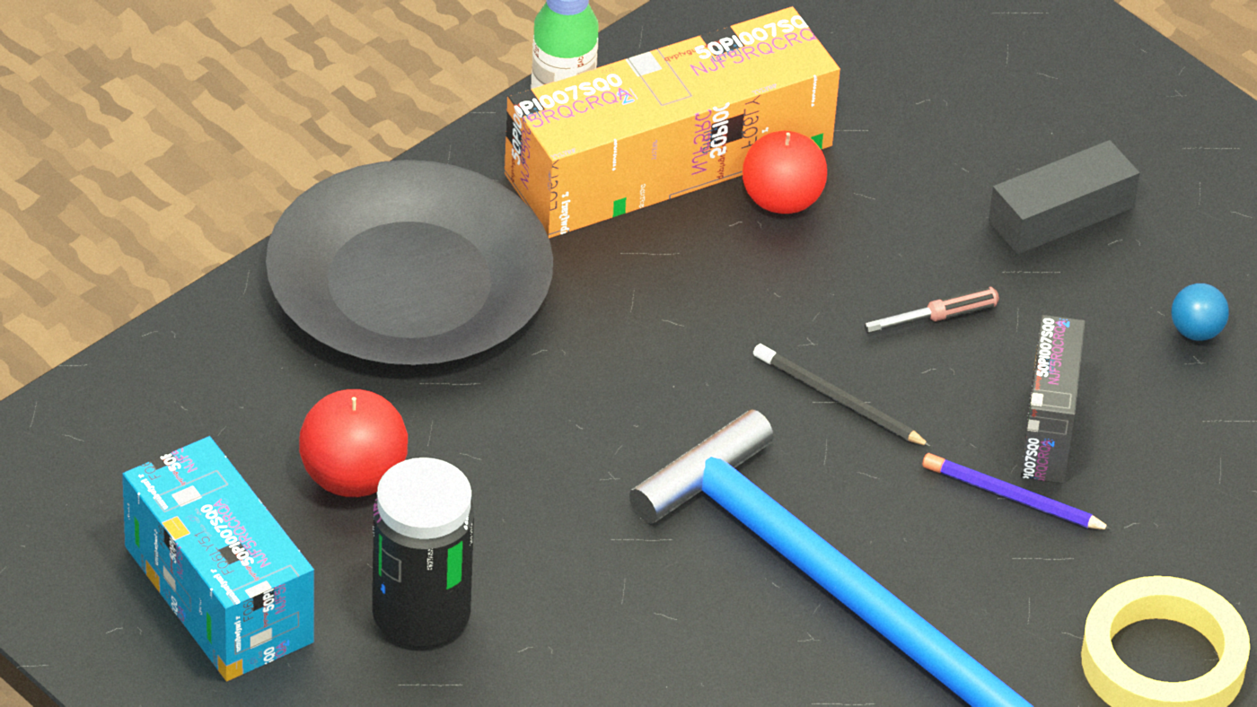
How far from the camera would you say the ball at pixel 1199,311 is?
(A) 3.64 m
(B) 5.93 m
A
What's the depth of pixel 136,501 in this frame?
(A) 1.75 m
(B) 3.43 m
(C) 6.72 m
(D) 13.14 m
B
depth from camera for the box at pixel 218,558
(A) 0.47 m
(B) 3.39 m
(C) 1.76 m
(D) 0.91 m
B
